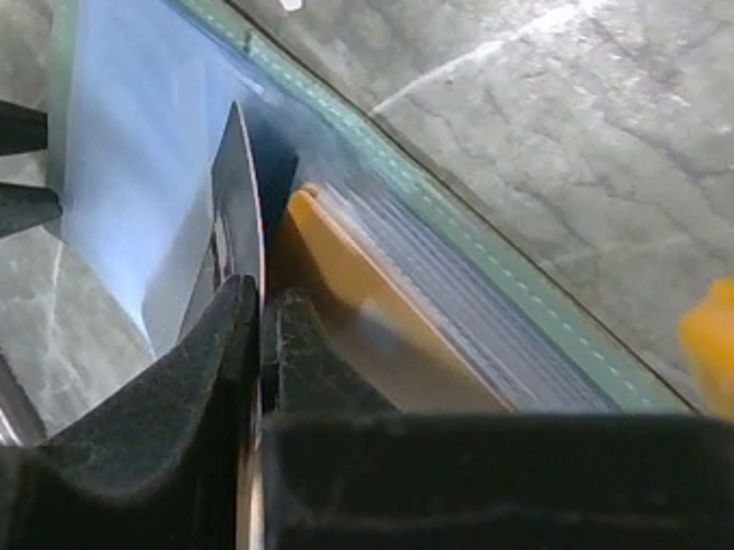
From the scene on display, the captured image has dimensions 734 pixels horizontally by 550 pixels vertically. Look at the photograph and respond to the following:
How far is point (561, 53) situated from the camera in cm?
11.9

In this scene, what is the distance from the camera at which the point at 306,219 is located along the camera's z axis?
5.70 inches

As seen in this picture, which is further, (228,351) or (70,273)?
(70,273)

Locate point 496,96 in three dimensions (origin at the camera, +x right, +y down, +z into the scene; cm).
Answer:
(2.0, -2.7, 12.9)

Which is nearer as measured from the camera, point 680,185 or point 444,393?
point 680,185

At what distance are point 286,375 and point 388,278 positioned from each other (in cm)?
4.2

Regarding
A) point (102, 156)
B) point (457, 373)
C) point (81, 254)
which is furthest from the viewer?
point (81, 254)

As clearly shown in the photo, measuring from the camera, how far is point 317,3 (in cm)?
14.7

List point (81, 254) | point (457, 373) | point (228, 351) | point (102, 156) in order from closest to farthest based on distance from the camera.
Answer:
point (228, 351), point (457, 373), point (102, 156), point (81, 254)

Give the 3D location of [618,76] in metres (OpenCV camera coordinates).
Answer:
(0.034, -0.027, 0.115)

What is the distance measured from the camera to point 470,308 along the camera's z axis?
0.446 feet

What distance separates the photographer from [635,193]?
120 mm

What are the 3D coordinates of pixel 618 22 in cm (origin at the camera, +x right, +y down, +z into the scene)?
(3.3, -3.3, 11.2)

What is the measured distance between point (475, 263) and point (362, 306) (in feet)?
0.07

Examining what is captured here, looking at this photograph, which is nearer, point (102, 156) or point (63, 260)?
point (102, 156)

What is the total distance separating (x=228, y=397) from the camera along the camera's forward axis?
95mm

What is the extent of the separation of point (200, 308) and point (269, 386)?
0.309 ft

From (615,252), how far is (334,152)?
5.1cm

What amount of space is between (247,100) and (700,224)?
3.29 inches

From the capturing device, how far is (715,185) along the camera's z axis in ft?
0.37

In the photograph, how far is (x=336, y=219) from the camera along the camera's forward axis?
0.465 feet

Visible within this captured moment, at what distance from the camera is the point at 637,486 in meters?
0.03
